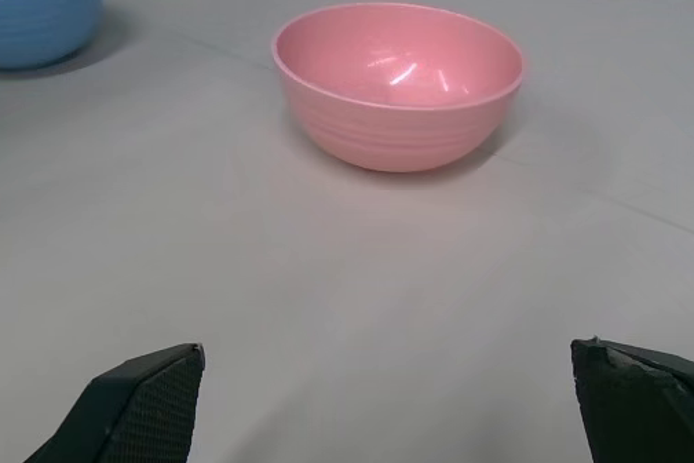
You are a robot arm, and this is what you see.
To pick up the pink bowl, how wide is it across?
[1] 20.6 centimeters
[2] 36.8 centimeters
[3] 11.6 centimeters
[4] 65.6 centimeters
[3]
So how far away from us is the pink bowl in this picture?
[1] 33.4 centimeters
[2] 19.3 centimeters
[1]
